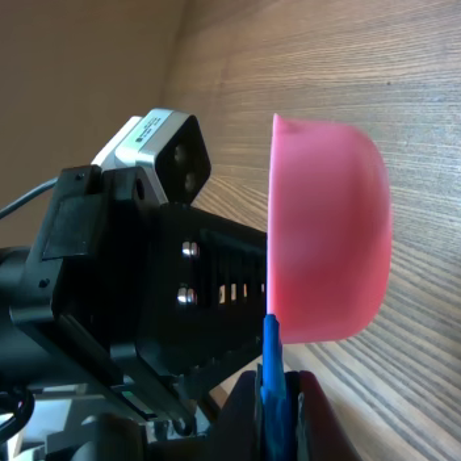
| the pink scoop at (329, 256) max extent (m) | 0.064 |
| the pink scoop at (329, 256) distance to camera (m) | 0.113 |
